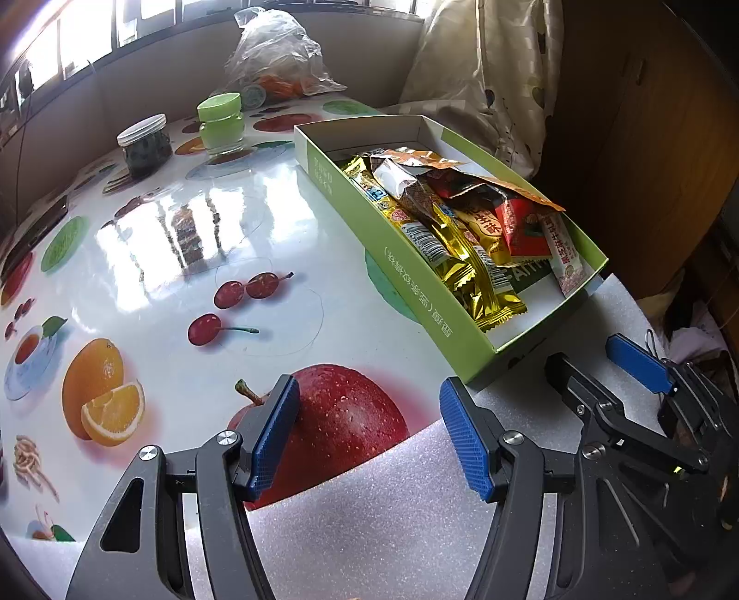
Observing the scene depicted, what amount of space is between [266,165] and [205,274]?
5.60 inches

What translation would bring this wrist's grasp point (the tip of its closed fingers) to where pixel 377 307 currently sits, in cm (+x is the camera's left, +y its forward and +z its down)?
(-0.6, 2.3, -3.6)

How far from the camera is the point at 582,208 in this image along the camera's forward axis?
2.140ft

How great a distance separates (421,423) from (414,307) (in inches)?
2.36

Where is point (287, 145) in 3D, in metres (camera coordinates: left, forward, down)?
(0.088, 0.266, -0.181)

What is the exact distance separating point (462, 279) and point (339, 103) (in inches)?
16.04

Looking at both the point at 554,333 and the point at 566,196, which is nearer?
the point at 554,333

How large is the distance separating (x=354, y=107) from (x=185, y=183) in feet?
0.94

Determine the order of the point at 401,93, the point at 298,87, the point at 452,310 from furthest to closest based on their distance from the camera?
the point at 401,93
the point at 298,87
the point at 452,310

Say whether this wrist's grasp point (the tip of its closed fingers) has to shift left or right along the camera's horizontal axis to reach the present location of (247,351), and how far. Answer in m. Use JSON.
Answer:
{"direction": "left", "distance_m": 0.059}

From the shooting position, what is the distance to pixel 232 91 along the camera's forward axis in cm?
33.5

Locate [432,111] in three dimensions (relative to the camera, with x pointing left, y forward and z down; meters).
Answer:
(-0.142, 0.497, -0.435)

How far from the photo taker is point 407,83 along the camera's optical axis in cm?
53.3

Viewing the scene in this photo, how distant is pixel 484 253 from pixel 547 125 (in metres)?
0.69

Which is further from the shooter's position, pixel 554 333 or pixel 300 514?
pixel 554 333

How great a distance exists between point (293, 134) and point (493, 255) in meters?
0.27

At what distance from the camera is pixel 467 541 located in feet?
0.28

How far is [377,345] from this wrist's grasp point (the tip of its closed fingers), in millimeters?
21

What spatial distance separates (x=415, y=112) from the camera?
1.690 ft

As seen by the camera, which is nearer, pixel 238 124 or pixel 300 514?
pixel 300 514

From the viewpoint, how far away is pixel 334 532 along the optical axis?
3.36 inches

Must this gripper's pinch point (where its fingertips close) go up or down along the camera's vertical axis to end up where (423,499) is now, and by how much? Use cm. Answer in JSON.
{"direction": "down", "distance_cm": 4.2}

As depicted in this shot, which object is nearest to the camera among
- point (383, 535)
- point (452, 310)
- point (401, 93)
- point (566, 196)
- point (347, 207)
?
point (383, 535)

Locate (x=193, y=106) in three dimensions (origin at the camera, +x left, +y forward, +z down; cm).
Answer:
(34.3, 37.1, -40.1)

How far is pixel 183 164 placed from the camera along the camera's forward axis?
0.800 feet

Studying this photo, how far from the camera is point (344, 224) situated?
0.624ft

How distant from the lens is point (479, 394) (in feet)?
0.41
